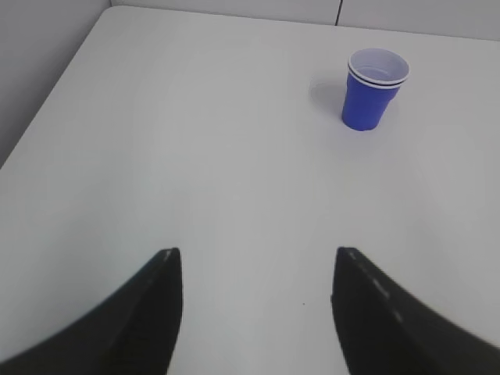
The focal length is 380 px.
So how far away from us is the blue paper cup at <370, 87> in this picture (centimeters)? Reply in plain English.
Seen from the camera, the blue paper cup at <370, 87> lies at a depth of 45.6 cm.
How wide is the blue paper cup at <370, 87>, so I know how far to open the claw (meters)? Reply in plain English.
The estimated width of the blue paper cup at <370, 87> is 0.060 m.
